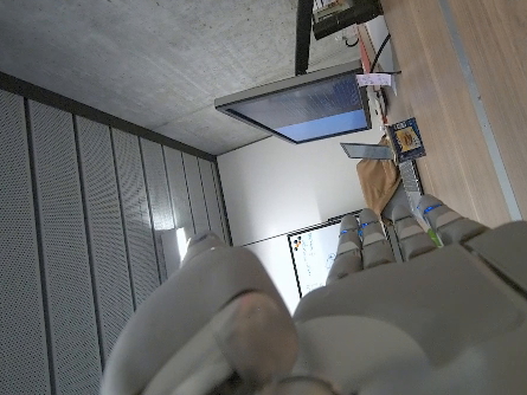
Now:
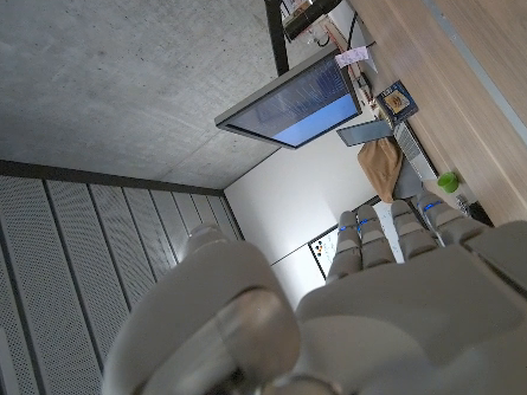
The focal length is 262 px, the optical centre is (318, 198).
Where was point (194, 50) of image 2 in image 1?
[216, 10]
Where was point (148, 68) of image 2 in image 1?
[163, 14]
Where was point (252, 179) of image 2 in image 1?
[248, 154]
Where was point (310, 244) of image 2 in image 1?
[290, 236]
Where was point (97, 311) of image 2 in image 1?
[54, 251]
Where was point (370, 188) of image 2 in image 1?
[362, 199]
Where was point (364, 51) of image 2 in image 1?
[387, 78]
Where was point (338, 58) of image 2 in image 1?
[359, 77]
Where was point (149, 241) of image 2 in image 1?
[128, 195]
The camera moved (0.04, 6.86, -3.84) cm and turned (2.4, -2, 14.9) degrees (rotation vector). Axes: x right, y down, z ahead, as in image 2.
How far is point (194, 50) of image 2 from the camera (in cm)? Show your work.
Same point in image 1: (216, 10)
Lens distortion: small, but non-square pixels can throw off triangulation
Depth ≈ 125.2 cm
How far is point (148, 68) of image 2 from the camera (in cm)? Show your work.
Same point in image 1: (163, 14)
Lens distortion: small, but non-square pixels can throw off triangulation
Depth ≈ 120.5 cm
